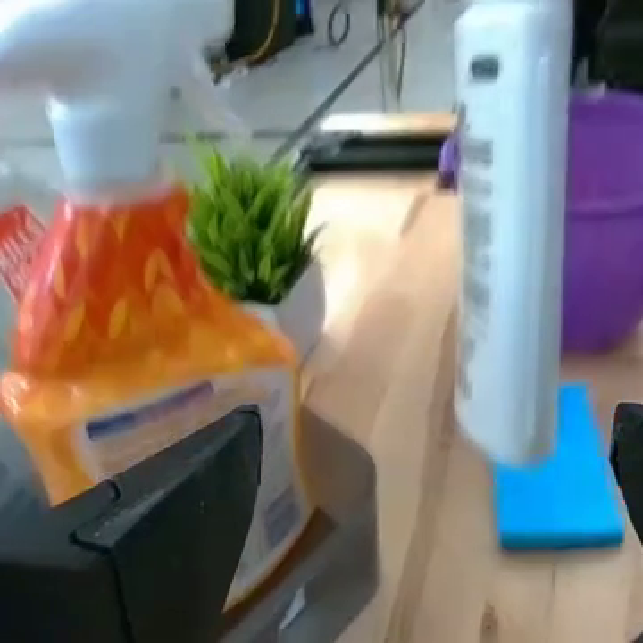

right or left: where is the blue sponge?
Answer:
right
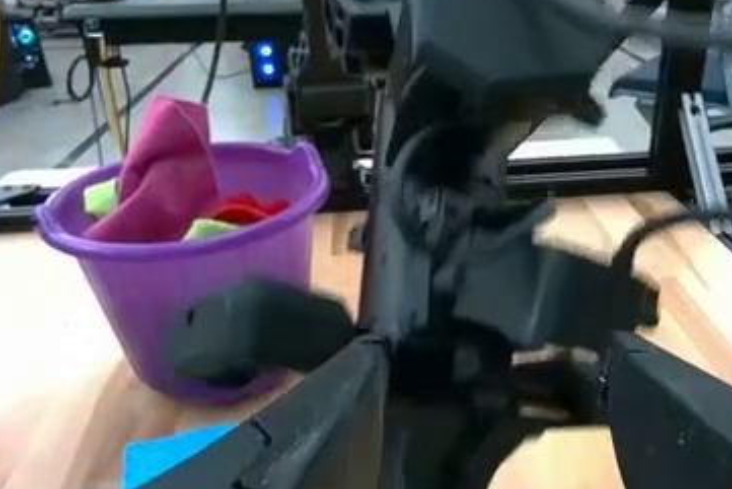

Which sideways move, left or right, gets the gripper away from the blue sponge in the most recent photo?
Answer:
right
